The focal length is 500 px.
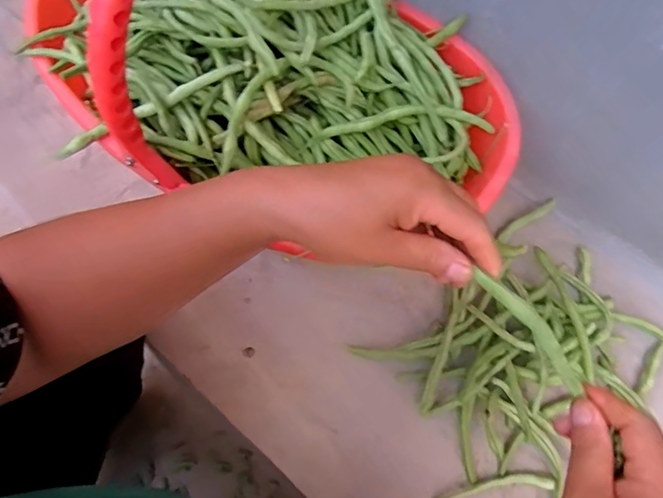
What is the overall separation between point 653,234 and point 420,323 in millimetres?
270

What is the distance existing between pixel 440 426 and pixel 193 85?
0.410 meters

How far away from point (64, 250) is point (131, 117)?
12.7cm

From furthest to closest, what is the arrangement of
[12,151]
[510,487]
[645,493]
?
[12,151]
[510,487]
[645,493]

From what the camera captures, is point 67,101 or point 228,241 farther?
point 67,101

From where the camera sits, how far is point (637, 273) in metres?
0.573

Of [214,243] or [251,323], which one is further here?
[251,323]

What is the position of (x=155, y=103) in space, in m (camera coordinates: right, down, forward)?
(-0.160, -0.132, 0.451)

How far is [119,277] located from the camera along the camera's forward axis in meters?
0.291

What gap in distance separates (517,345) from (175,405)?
0.519 metres

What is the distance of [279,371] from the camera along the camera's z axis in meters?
0.526

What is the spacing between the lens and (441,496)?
47.9 cm

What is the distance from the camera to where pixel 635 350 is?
550 millimetres

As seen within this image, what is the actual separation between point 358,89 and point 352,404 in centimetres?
31.3

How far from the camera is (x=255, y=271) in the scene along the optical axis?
56.8 cm

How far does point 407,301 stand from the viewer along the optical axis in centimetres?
56.3

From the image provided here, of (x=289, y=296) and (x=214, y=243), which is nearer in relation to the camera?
(x=214, y=243)

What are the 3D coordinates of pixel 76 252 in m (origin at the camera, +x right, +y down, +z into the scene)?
(-0.151, 0.002, 0.293)

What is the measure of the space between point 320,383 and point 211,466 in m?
0.337

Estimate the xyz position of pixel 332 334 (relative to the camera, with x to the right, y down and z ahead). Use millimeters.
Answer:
(1, 93, 538)

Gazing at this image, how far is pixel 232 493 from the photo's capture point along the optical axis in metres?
0.727

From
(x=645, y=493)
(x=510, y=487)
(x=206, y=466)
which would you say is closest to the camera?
(x=645, y=493)

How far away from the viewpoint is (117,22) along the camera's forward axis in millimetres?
319
